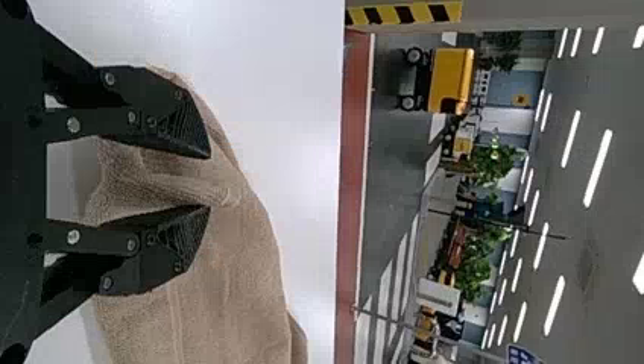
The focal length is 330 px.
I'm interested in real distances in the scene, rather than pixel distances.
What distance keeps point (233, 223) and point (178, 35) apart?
0.169 m

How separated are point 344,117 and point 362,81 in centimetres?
45.7

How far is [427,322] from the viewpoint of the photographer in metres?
7.693

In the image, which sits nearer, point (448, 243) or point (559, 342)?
point (559, 342)

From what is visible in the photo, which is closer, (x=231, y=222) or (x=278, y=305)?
(x=231, y=222)

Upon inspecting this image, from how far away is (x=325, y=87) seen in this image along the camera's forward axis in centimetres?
50.0

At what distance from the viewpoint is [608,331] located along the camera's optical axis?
12.575ft

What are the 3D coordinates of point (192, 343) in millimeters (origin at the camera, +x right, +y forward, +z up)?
(-130, 328, -164)

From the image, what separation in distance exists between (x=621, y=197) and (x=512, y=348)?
2707mm

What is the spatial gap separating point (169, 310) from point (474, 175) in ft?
29.889

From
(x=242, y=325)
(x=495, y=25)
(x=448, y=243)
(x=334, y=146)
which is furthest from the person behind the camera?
(x=448, y=243)

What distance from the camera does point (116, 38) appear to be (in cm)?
22.0

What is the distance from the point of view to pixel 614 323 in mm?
3743

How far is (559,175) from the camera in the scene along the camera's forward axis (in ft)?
24.244

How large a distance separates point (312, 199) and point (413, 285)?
290.60 inches

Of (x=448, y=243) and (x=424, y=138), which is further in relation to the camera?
(x=448, y=243)

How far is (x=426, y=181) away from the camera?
666.6 centimetres

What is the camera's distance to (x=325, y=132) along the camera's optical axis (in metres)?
0.525

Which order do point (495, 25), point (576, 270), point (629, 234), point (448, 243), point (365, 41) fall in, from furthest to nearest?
1. point (448, 243)
2. point (576, 270)
3. point (629, 234)
4. point (365, 41)
5. point (495, 25)

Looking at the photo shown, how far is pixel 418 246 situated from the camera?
696.6 centimetres

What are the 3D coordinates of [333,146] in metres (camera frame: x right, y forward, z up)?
(0.019, 0.558, 0.058)

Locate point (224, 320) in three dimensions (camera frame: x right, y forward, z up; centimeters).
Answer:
(-10.8, 36.1, -15.5)

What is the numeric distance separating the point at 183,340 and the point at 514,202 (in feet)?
40.909
